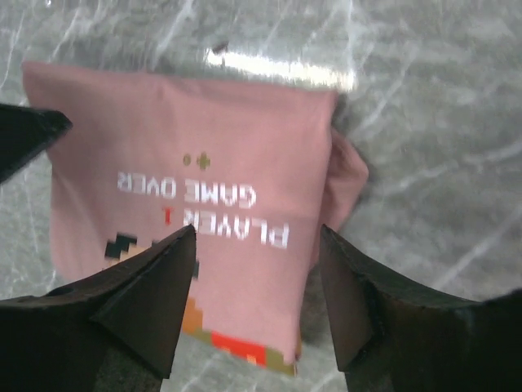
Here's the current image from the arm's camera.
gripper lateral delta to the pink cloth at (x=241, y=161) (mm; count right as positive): -11
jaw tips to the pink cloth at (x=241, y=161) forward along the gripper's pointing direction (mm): 63
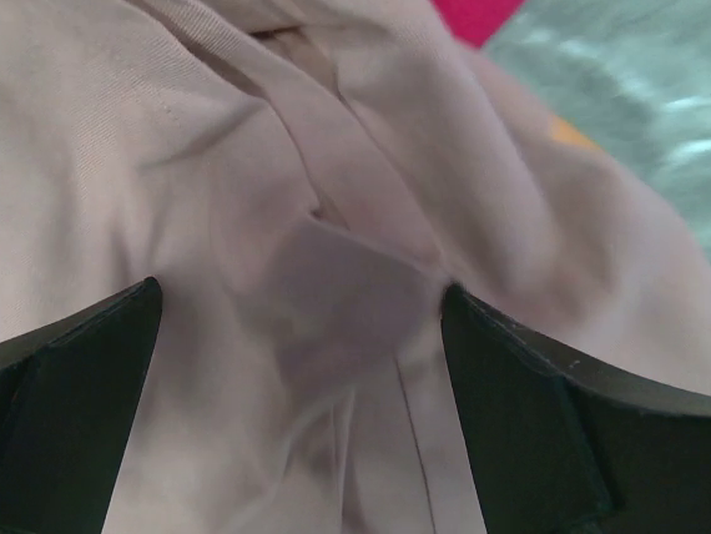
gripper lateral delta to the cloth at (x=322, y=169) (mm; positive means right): 7
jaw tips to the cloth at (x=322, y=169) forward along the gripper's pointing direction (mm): 31
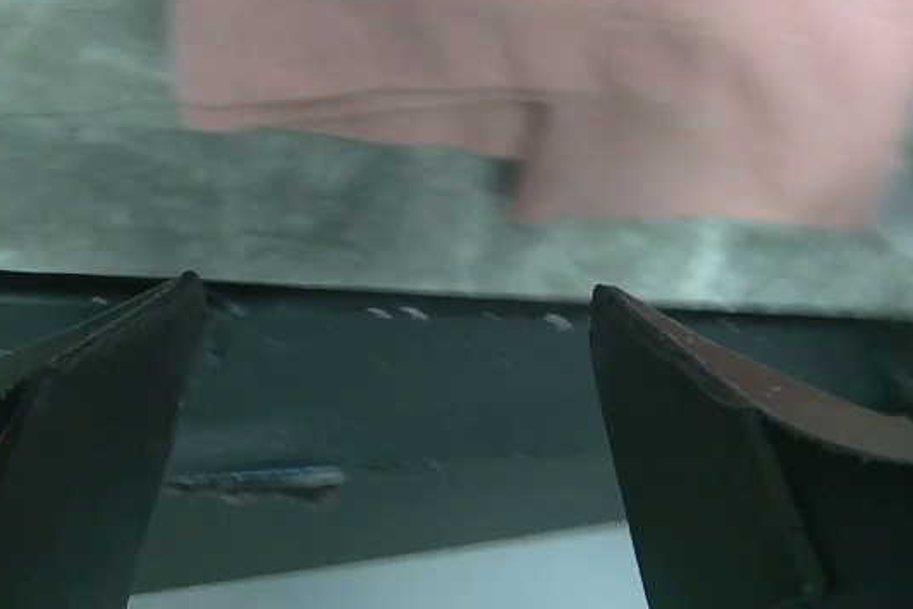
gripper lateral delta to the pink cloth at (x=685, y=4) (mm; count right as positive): 73
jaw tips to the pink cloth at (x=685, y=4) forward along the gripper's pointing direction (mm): 72
